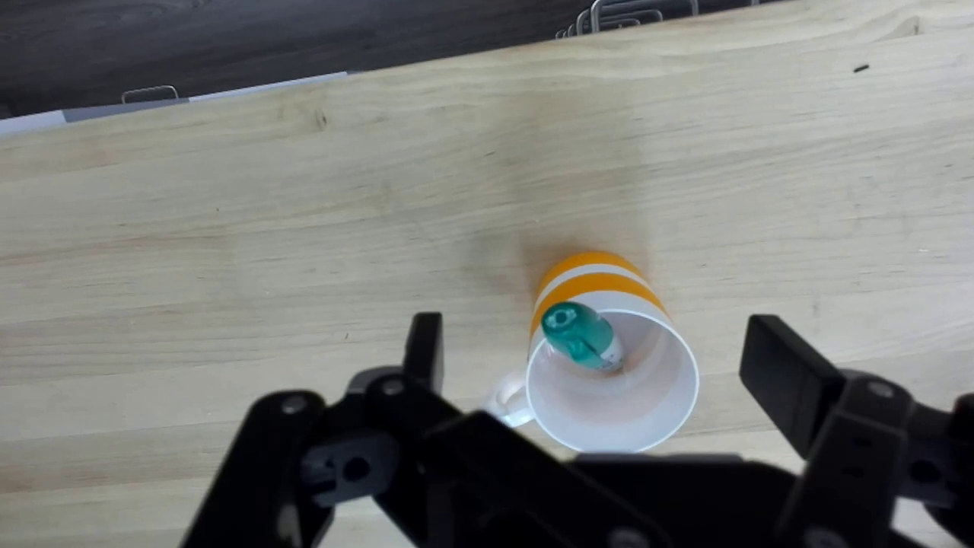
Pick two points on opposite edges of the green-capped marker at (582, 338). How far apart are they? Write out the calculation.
Physical size ~ 1.9 cm
Edges: (569, 359), (600, 313)
Size in the image = sqrt((600 - 569)**2 + (359 - 313)**2) = 55 px
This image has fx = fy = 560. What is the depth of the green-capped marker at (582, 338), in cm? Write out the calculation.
Distance = focal length * physical size / size in the image = 560 * 1.9 / 55 = 19.3 cm
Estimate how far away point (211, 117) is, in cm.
29.0
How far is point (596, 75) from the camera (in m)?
0.270
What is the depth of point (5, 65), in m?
1.088
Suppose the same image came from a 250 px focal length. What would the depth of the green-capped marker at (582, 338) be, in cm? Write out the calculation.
Distance = focal length * physical size / size in the image = 250 * 1.9 / 55 = 8.6 cm
